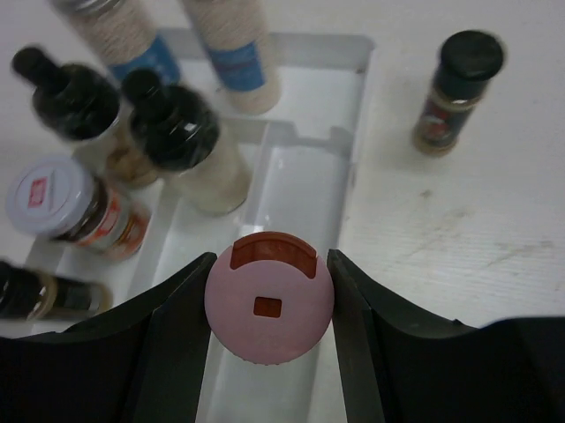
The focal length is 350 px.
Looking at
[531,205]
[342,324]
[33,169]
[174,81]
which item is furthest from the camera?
[174,81]

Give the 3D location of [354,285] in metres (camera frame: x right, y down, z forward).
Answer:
(0.020, 0.021, 0.101)

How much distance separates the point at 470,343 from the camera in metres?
0.039

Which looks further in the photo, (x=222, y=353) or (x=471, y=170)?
(x=471, y=170)

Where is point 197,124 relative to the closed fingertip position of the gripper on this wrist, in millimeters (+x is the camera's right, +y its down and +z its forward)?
(-51, -77, 73)

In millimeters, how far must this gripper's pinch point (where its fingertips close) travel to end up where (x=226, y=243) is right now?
168

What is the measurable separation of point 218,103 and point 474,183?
261mm

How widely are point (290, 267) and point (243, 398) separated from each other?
19.9 centimetres

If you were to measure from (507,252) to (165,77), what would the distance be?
1.081ft

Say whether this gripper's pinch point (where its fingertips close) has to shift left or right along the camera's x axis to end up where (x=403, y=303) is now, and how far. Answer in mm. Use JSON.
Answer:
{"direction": "right", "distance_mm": 35}

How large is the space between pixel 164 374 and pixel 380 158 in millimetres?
282

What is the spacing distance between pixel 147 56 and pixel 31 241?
221mm

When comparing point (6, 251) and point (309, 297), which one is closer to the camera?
point (309, 297)

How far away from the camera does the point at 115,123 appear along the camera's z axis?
0.268 metres

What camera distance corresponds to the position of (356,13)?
1.261 ft

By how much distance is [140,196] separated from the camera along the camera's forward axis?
1.120 ft

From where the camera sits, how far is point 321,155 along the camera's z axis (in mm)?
324

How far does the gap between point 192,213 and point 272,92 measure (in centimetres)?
14.1

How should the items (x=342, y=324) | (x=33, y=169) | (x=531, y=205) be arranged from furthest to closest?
1. (x=531, y=205)
2. (x=33, y=169)
3. (x=342, y=324)

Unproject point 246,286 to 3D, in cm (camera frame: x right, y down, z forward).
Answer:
(-1.2, 2.4, 11.4)

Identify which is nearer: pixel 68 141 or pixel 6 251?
pixel 68 141

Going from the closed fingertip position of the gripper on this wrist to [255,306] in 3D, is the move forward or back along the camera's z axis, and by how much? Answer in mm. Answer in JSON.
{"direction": "back", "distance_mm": 35}

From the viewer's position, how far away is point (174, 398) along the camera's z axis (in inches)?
3.42

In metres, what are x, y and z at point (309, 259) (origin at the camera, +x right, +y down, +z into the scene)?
(0.009, 0.015, 0.117)

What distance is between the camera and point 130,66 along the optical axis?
0.288 m

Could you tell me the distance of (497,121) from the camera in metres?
0.315

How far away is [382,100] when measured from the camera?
34.1 centimetres
